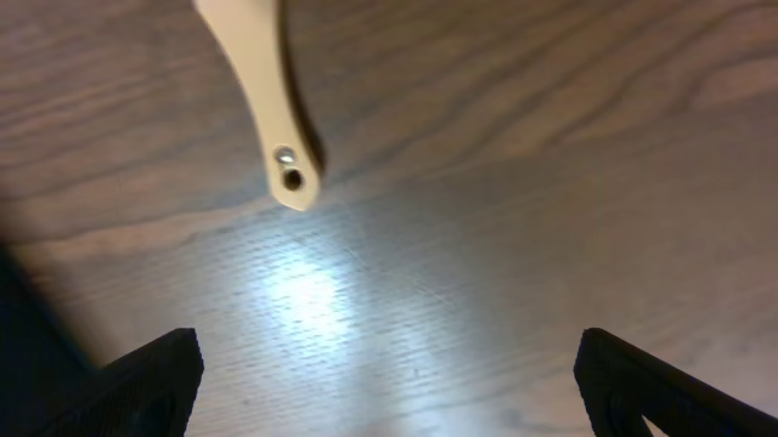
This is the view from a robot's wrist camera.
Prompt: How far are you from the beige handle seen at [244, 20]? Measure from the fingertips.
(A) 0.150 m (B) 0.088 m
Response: (A)

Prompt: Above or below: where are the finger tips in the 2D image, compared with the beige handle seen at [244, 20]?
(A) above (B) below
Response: (B)

